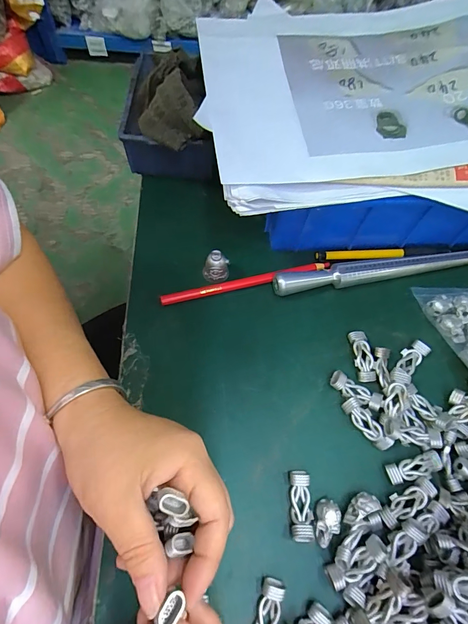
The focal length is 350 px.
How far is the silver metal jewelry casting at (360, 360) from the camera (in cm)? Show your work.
Edges: (356, 331), (369, 382)
True span across the view ≈ 4.7 cm
Span in pixels = √((369 - 356)² + (382 - 331)²) = 53 px
Distance = focal length · true span / span in pixels = 350 · 4.7 / 53 = 31.0 cm
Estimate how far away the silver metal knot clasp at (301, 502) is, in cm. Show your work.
Edges: (299, 470), (303, 543)
True span across the view ≈ 5.4 cm
Span in pixels = √((303 - 299)² + (543 - 470)²) = 73 px
Distance = focal length · true span / span in pixels = 350 · 5.4 / 73 = 25.9 cm
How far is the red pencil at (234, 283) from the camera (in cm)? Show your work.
Edges: (159, 301), (329, 264)
True span across the view ≈ 16.8 cm
Span in pixels = √((329 - 159)² + (301 - 264)²) = 174 px
Distance = focal length · true span / span in pixels = 350 · 16.8 / 174 = 33.8 cm
